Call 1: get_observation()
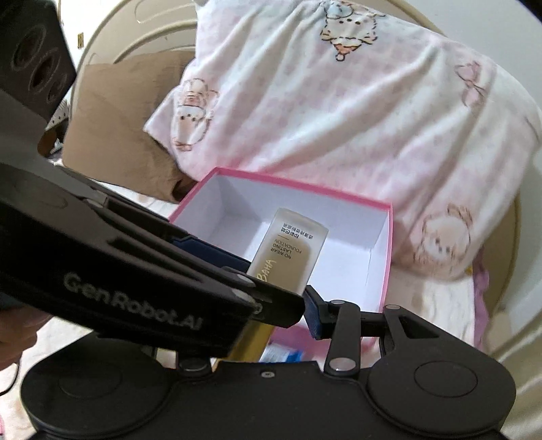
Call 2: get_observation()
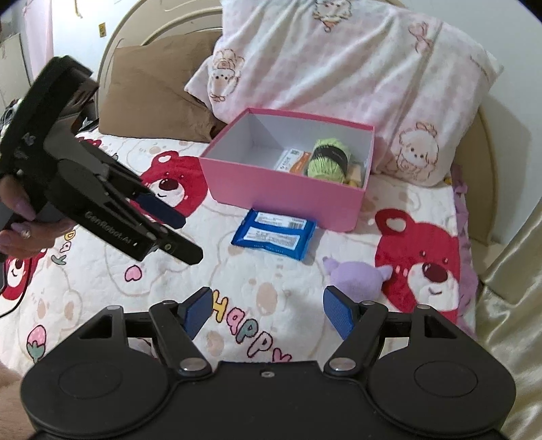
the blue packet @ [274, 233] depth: 418 mm
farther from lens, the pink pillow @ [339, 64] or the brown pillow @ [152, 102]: The brown pillow
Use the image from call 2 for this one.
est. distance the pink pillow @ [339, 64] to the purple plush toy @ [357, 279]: 418 mm
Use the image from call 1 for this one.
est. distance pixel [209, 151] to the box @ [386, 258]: 331 mm
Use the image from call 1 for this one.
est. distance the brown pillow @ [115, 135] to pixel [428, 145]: 648 mm
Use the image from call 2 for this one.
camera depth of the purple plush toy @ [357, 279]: 328 mm
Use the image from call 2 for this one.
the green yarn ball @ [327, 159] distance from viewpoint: 438 mm
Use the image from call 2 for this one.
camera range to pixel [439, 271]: 344 mm
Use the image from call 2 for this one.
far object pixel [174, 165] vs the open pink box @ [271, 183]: Pixel [174, 165]
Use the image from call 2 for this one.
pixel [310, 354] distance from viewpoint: 300 mm
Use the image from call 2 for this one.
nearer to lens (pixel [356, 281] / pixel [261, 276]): Pixel [356, 281]
